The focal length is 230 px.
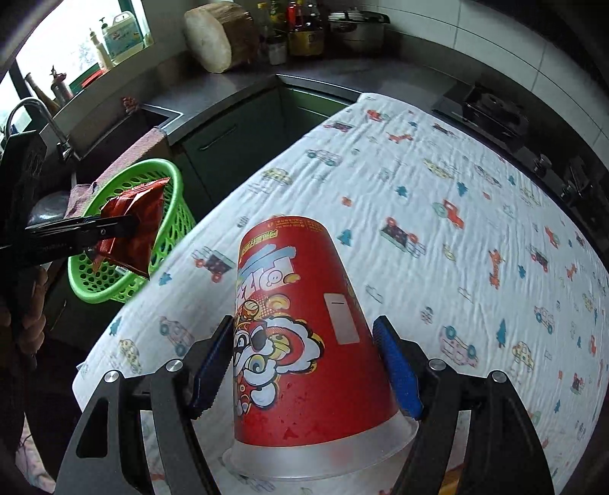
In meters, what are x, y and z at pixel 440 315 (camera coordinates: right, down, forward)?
(0.133, 0.054, 0.195)

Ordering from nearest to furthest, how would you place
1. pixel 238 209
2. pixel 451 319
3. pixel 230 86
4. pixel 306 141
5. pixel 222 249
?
pixel 451 319 → pixel 222 249 → pixel 238 209 → pixel 306 141 → pixel 230 86

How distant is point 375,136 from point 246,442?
38.7 centimetres

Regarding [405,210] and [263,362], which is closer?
[263,362]

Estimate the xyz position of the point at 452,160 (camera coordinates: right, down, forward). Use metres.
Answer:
(0.235, -0.156, 0.291)

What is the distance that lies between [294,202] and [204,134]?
42.2 centimetres

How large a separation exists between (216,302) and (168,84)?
3.215 ft

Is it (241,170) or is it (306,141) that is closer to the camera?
(306,141)

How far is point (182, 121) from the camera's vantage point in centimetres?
44.1

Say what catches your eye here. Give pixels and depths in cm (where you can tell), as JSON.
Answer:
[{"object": "round wood block", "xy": [213, 38]}, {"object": "big red cup", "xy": [300, 327], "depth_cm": 8.2}, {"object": "metal pot", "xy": [357, 27]}, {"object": "dark counter", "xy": [236, 83], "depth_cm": 51.4}]

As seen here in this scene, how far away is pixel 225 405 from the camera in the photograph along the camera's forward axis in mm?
175

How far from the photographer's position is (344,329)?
0.085 m

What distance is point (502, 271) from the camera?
0.205 metres

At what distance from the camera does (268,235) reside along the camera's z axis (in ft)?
0.360

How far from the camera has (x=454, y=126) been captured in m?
0.355

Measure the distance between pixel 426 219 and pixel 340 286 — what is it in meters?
0.201

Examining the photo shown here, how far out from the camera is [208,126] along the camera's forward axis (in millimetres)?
496

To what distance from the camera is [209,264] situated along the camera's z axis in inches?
9.49
